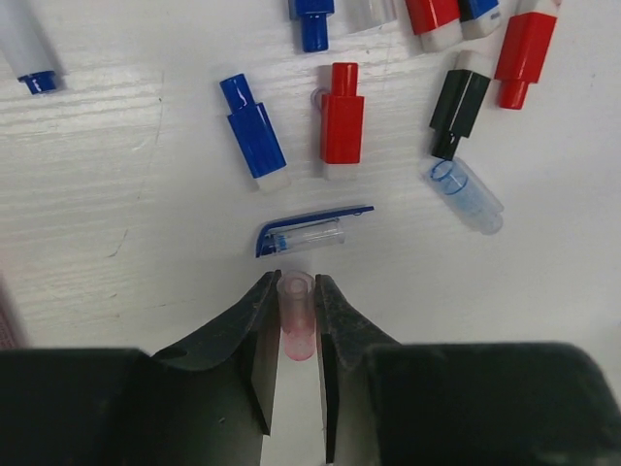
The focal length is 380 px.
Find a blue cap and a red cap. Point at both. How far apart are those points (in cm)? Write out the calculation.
Blue cap: at (255, 141), depth ~ 12.7 cm
Red cap: at (342, 120), depth ~ 13.0 cm
Gap across the image ~ 3.0 cm
Depth gap = 13.0 - 12.7 = 0.3 cm
Total distance = sqrt(gap across the image**2 + depth gap**2) = sqrt(3.0**2 + 0.3**2) = 3.0 cm
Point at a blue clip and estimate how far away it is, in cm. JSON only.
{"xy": [310, 231], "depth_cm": 15.2}
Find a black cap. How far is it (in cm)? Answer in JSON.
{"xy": [460, 102], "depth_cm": 14.1}
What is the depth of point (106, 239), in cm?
13.6
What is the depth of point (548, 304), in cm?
20.5
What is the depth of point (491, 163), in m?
0.165
